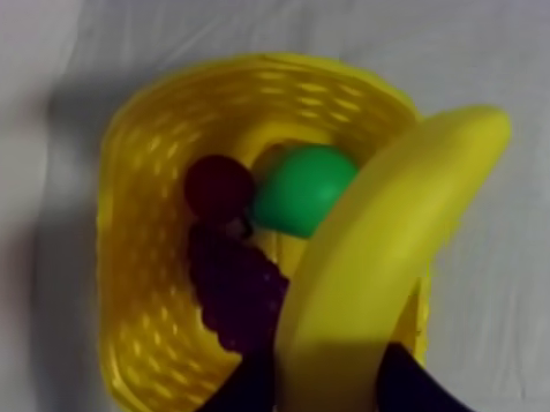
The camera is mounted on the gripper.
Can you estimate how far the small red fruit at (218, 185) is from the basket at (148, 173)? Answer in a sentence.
It's about 4.9 centimeters.
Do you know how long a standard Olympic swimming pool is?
A standard Olympic swimming pool is 50 metres long.
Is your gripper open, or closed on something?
Closed on something
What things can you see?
A yellow basket, a banana, purple grapes, a green fruit, a small dark-red fruit and a pale cloth-like surface
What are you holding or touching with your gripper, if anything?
A yellow banana
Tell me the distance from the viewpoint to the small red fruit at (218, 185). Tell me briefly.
Looks like 30.0 centimeters.
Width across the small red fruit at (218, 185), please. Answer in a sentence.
That'd be about 5.2 centimeters.
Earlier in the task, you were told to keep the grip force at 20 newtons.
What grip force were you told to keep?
I was told to keep it at 20 newtons.
